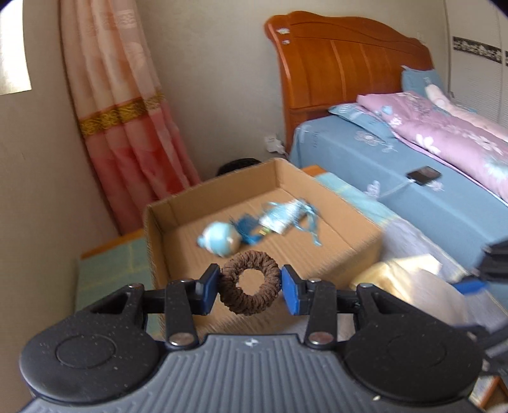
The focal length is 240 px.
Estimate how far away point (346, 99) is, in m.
1.181
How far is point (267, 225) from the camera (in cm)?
35.9
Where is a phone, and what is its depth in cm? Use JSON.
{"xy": [424, 175], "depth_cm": 64.6}
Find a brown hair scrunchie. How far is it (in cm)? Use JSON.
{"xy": [240, 303], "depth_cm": 13.3}
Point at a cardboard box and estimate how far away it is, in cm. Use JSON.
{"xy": [175, 221], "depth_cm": 39.4}
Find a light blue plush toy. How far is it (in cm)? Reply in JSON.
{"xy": [219, 238], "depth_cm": 30.7}
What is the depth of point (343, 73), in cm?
110.8
